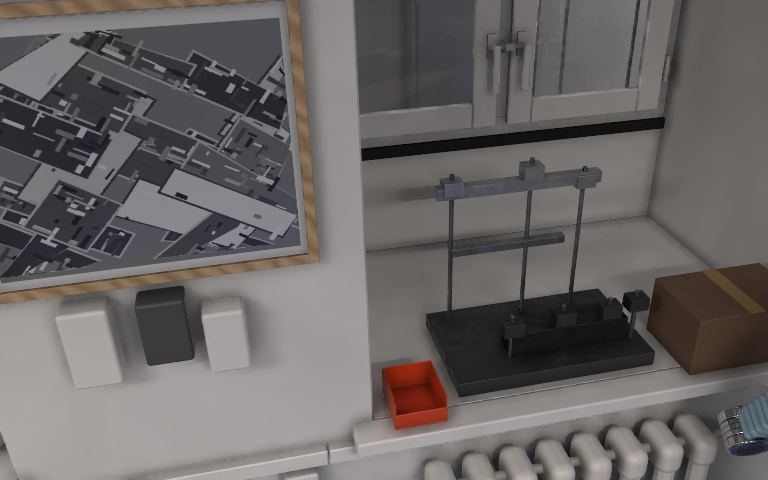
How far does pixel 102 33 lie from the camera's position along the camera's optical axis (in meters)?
1.122

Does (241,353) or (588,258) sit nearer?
(241,353)

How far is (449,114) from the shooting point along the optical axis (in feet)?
6.966

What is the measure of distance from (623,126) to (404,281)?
86.1 cm

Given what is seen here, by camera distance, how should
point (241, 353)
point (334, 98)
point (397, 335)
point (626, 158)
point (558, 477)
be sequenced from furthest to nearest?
point (626, 158) → point (397, 335) → point (558, 477) → point (241, 353) → point (334, 98)

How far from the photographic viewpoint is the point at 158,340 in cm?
134.7

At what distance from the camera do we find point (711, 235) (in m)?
2.144

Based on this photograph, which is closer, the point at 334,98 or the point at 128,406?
the point at 334,98

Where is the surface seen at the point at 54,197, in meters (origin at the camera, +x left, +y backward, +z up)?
(0.563, -1.227, 0.073)

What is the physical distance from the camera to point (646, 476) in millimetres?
1828

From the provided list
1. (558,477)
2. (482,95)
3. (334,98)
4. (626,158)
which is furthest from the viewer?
(626,158)

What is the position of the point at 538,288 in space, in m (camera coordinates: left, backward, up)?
(-0.450, -2.092, -0.141)

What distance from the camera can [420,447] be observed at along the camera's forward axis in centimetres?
166.8

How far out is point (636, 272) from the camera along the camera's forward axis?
84.83 inches

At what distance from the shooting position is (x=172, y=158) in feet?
4.065

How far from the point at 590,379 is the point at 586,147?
2.844ft

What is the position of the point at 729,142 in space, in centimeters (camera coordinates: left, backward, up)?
(-96.8, -201.2, 27.3)

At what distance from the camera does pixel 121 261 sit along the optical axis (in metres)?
1.308

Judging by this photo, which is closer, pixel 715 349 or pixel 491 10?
pixel 715 349

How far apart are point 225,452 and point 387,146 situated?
1003 mm

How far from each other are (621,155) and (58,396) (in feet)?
5.884

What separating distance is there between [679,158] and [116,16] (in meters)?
1.763

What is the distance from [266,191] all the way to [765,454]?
1.615 meters
